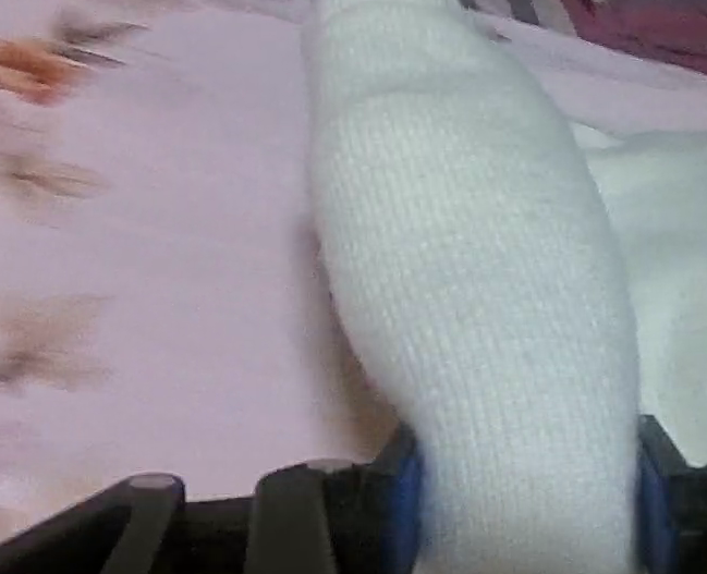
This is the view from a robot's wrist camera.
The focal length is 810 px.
From where this photo was taken, how far away is the surface at [524, 437]?
A) 9.0 inches
B) 5.3 inches
=> B)
From where this photo was taken, how far away is the surface at [606, 455]?
A) 10.5 inches
B) 5.2 inches
=> B)
From where this photo was taken, how far away is the surface at [362, 571]?
A) 4.4 inches
B) 1.1 inches
C) 0.5 inches
D) 2.2 inches
=> A)
From where this photo was taken, how far away is the surface at [55, 108]?
A) 116.0 inches
B) 57.1 inches
C) 28.1 inches
D) 13.8 inches
=> D)
From where this photo was taken, how far away is the surface at [156, 241]?
A) 8.5 inches
B) 12.5 inches
=> B)
